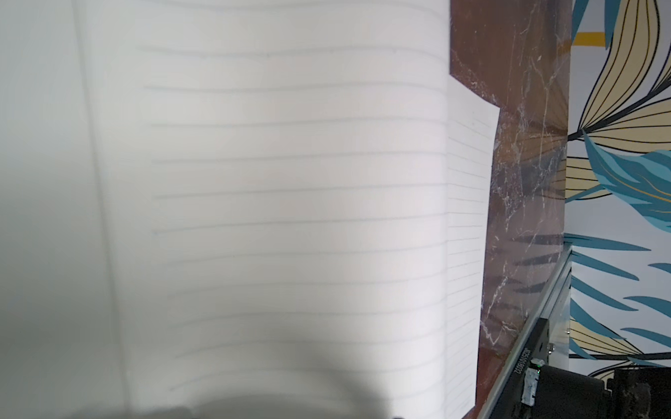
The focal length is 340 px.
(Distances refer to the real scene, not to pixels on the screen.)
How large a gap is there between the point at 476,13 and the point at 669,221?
49.9 cm

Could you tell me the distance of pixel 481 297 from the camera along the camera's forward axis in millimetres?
274

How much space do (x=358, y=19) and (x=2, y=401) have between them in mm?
108

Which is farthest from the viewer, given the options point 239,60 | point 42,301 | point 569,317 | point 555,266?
point 569,317

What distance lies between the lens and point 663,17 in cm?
50.0

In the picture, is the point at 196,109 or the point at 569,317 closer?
the point at 196,109

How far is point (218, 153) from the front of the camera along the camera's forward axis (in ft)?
0.266

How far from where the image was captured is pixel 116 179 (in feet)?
0.227

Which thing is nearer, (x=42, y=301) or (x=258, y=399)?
(x=42, y=301)

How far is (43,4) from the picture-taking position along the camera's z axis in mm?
61

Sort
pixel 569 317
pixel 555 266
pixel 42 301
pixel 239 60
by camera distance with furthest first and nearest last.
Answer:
pixel 569 317 → pixel 555 266 → pixel 239 60 → pixel 42 301

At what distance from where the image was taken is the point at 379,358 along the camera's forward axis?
94 millimetres

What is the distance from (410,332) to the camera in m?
0.096

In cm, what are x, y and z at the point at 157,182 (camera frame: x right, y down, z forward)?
(-4.2, -0.6, 7.5)

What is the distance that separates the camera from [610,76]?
542 mm

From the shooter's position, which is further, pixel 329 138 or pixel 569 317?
pixel 569 317

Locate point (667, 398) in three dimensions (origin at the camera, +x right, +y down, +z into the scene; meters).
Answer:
(0.269, 0.147, 0.299)

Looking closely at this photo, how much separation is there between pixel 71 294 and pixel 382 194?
0.076 metres

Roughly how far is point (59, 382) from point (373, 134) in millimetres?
89

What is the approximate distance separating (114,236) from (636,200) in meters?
0.688

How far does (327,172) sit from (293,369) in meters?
0.053

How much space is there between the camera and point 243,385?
0.091m

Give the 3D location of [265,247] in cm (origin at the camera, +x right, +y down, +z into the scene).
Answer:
(-1.9, 1.0, 8.8)
